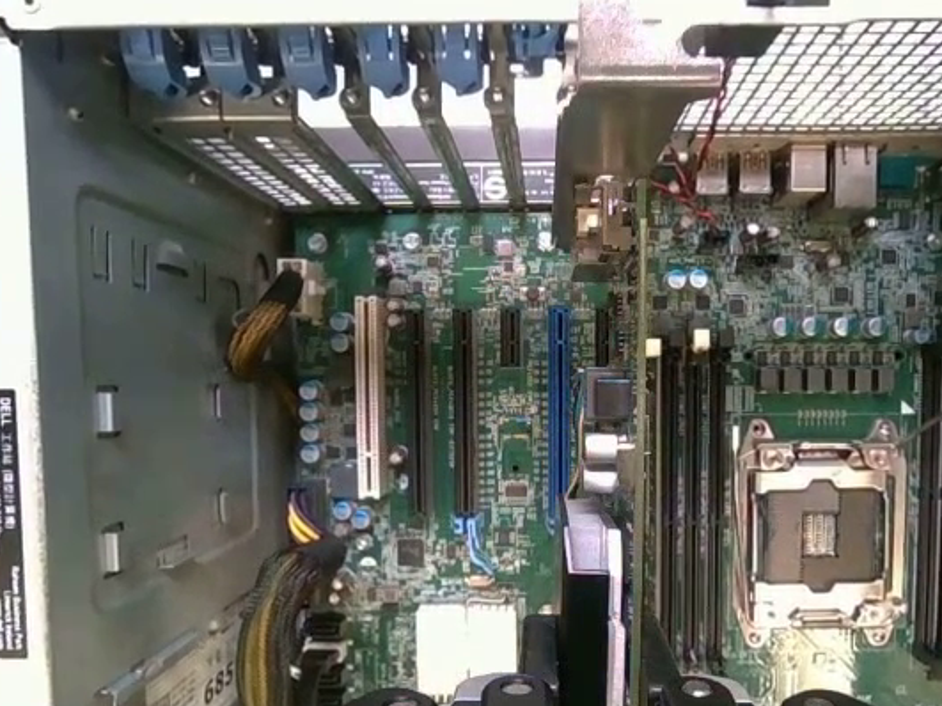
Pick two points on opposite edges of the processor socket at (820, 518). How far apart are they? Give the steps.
True size ≈ 8.2 cm
Edge pixels: (820, 442), (820, 627)
Apparent size = 627 − 442 = 185 px
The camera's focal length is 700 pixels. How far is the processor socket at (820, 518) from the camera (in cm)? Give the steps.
Distance from the camera = focal length × true size / apparent size = 700 × 8.2 / 185 = 31.0 cm
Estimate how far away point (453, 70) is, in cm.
18.2
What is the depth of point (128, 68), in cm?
18.2
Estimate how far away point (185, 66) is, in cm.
18.9
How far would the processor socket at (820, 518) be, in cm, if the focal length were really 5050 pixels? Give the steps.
Distance from the camera = focal length × true size / apparent size = 5050 × 8.2 / 185 = 223.8 cm
